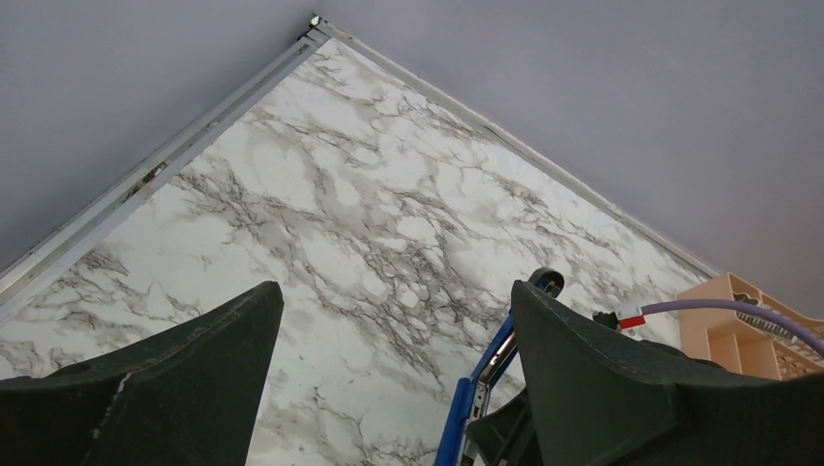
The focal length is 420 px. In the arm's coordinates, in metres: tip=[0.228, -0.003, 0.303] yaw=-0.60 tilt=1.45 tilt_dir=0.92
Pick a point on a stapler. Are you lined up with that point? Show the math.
Stapler: pixel (476, 389)
Spot straight below the gripper: (281, 422)
Offset right in the image ≈ 0.188 m
Offset up in the image ≈ 0.037 m
Image right, in the arm's axes = (cos(yaw), sin(yaw)) = (cos(-0.60), sin(-0.60)) = (0.825, -0.565)
Image up, in the arm's axes = (-sin(yaw), cos(yaw)) = (0.565, 0.825)
Move = offset right × image right + offset up × image up = 0.188 × (0.825, -0.565) + 0.037 × (0.565, 0.825) = (0.176, -0.076) m
Goal = tip + move = (0.228, -0.003) + (0.176, -0.076) = (0.404, -0.079) m
Length of the move = √(0.176² + (-0.076)²) = 0.192 m
Lined up (within 0.02 m)? 0.192 ≥ 0.02, so no
